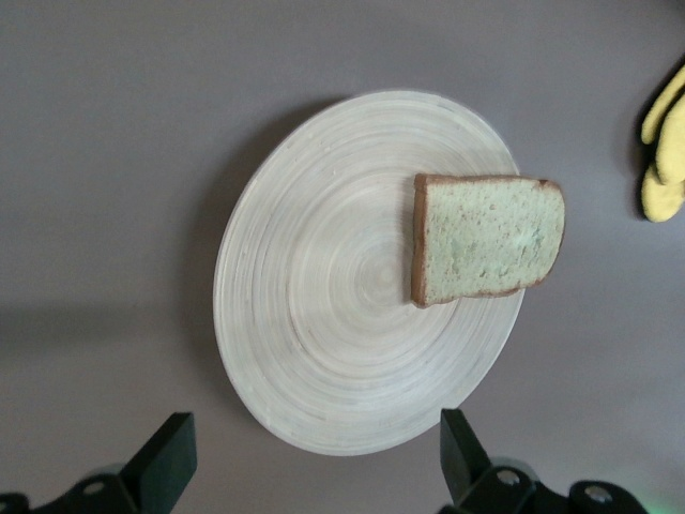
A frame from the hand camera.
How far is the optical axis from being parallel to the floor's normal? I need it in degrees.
30°
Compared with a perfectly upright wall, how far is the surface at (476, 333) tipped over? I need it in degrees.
69°
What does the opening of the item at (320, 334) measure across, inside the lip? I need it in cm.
28 cm
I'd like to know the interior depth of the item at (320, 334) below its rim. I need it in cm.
3 cm
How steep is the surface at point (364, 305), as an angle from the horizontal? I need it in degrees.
2°
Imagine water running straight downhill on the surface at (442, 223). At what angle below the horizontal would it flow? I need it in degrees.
16°
